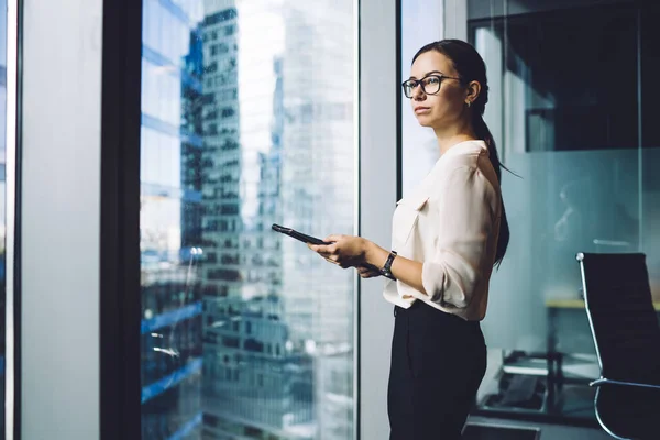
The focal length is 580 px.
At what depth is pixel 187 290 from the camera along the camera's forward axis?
143cm

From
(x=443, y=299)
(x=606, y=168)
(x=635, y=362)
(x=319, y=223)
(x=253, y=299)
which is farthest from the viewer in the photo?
(x=606, y=168)

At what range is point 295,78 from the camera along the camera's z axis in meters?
2.06

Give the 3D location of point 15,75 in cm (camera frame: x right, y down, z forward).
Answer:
(-57, -26, 106)

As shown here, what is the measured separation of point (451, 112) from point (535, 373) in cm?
339

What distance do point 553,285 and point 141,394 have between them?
11.4 feet

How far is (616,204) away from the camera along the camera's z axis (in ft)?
13.1

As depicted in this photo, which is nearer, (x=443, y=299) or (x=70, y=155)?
(x=70, y=155)

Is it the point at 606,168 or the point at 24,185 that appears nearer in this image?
the point at 24,185

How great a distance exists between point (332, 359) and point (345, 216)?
22.4 inches

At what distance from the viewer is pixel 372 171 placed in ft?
7.49

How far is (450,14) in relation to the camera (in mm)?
3715

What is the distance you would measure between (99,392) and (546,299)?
11.8 ft

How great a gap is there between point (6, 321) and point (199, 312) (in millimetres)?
507

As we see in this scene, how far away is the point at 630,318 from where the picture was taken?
2.90 metres

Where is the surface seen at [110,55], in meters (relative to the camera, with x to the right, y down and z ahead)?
(-0.40, -0.30, 1.05)

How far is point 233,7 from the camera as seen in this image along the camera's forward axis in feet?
5.58

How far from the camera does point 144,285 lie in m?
1.22

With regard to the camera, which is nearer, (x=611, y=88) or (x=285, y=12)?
(x=285, y=12)

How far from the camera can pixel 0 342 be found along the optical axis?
105 centimetres

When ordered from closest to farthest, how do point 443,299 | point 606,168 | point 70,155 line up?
point 70,155 < point 443,299 < point 606,168

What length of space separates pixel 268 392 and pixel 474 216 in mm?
1018

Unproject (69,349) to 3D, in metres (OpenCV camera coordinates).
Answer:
(-0.46, 0.23, 1.04)
